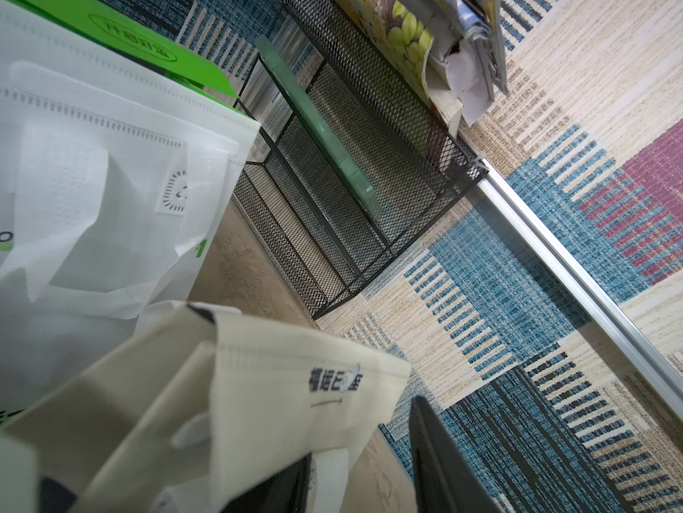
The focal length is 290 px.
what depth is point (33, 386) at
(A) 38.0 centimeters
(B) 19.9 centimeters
(B) 19.9 centimeters
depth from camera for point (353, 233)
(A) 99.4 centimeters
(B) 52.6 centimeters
(B) 52.6 centimeters
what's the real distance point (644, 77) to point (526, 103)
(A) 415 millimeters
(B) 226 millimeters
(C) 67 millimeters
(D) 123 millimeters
(D) 123 millimeters
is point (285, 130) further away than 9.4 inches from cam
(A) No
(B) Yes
(B) Yes
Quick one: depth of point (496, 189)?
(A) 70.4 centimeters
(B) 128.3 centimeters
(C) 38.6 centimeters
(C) 38.6 centimeters
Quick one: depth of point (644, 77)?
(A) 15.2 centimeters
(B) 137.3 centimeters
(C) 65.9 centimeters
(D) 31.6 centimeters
(D) 31.6 centimeters
